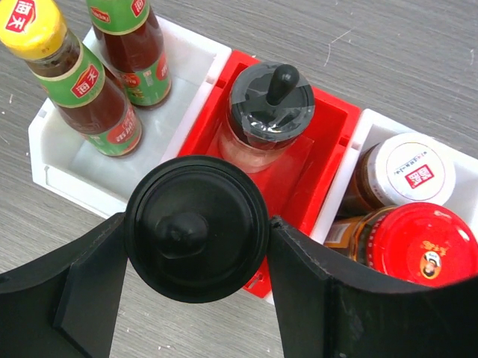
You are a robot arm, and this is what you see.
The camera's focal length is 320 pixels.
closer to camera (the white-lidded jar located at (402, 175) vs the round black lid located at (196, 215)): the round black lid
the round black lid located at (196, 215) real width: 2.3 in
